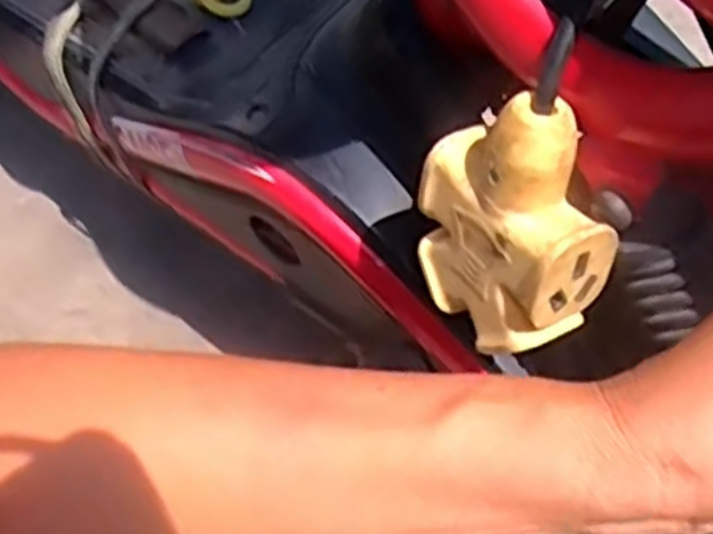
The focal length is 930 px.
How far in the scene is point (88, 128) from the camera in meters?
0.725

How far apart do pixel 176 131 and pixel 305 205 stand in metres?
0.126

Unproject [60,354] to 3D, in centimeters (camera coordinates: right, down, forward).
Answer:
(-9.5, 2.8, 30.8)

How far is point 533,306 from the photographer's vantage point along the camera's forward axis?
36.6 centimetres

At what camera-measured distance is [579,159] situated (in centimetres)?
36.9

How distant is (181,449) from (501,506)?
0.096 meters

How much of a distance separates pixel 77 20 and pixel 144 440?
48.2 cm

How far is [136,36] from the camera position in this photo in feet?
2.134

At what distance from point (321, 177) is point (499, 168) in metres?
0.164

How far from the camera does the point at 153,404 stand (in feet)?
0.959

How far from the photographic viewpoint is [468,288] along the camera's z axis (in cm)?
40.6

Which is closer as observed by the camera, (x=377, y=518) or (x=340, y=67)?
(x=377, y=518)

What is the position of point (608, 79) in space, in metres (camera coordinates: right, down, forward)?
(0.097, -0.072, 0.354)

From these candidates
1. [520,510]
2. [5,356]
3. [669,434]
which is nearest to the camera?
[669,434]

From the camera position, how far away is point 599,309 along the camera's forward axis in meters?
0.389

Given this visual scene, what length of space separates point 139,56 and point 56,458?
0.434 metres

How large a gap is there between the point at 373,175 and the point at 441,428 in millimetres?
255

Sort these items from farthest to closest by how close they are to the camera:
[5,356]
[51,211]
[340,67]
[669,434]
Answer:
[51,211], [340,67], [5,356], [669,434]

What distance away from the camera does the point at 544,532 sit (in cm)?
27.1

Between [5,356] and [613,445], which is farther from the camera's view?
[5,356]

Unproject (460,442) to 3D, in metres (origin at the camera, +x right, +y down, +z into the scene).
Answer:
(0.029, 0.049, 0.263)

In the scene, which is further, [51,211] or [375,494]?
[51,211]

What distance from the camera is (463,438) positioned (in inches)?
10.36
